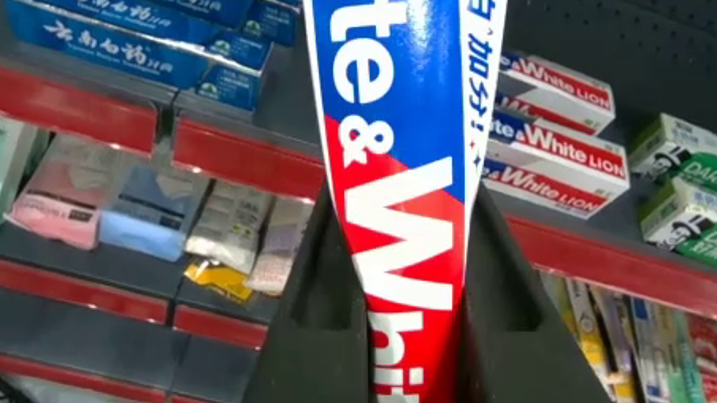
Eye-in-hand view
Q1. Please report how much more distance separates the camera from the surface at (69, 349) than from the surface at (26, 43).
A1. 62.6 cm

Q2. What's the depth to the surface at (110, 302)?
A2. 73.1 cm

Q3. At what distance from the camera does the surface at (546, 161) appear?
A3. 40.1 cm

